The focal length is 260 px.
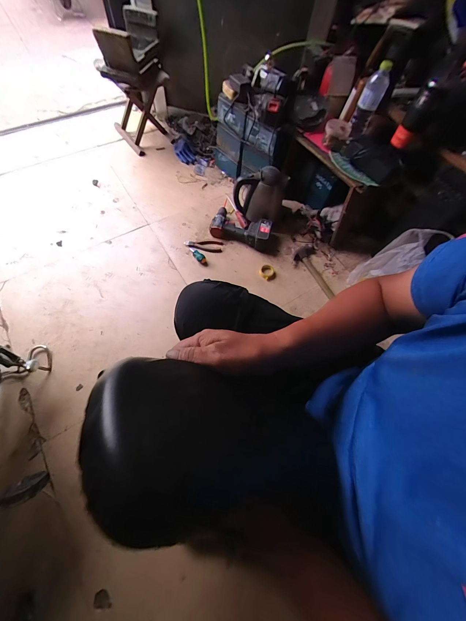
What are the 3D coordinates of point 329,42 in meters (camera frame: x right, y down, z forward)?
(0.395, -1.092, 1.064)

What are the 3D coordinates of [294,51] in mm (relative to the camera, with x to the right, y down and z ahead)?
(254, -1062, 1070)

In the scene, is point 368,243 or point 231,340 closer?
point 231,340

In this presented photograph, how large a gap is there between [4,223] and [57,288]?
16.94 inches

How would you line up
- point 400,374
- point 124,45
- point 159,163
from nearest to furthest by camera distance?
point 400,374
point 124,45
point 159,163

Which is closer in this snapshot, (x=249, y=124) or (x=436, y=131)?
(x=436, y=131)

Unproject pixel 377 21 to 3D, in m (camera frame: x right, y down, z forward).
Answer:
(0.560, -1.119, 1.009)

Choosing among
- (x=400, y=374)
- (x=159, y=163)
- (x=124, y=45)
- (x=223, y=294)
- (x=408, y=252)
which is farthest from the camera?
(x=159, y=163)

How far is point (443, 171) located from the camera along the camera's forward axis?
0.796 m

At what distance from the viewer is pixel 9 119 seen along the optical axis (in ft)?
4.648

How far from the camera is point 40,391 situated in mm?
803

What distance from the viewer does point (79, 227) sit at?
3.573 ft

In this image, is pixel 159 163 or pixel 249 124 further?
pixel 159 163

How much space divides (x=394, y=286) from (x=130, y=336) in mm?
790

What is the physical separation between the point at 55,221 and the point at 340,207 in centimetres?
122.1

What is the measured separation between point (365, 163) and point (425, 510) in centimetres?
102.1

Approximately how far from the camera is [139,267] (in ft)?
3.329

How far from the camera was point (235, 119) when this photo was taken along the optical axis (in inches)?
42.18

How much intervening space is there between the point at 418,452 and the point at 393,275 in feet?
0.839

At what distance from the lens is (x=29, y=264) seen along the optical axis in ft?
3.248

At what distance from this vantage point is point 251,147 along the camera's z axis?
1.089 meters

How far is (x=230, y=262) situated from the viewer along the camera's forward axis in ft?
3.449

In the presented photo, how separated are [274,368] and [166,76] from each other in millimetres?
1393
